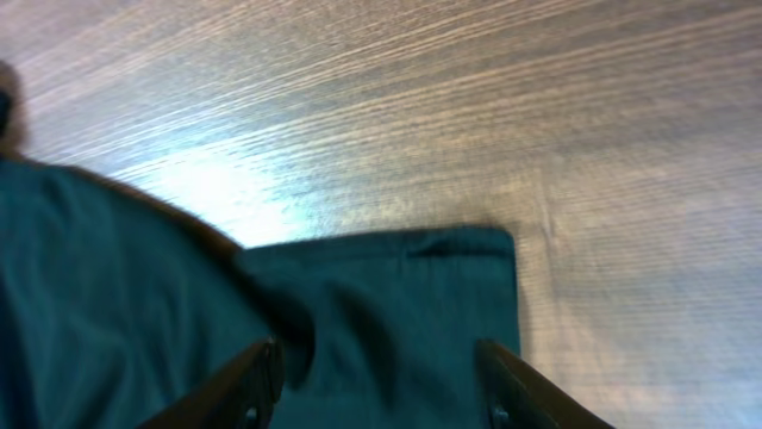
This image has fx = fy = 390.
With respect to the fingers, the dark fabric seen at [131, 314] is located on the left.
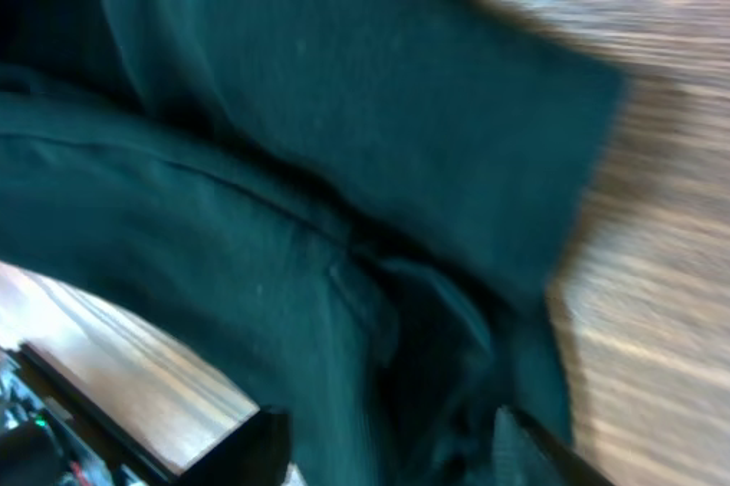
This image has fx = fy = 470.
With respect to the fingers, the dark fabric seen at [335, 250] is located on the left.
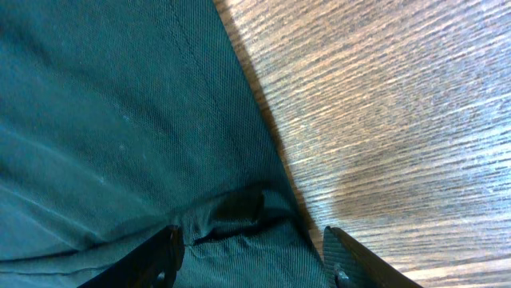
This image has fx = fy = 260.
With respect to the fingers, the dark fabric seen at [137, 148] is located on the left.
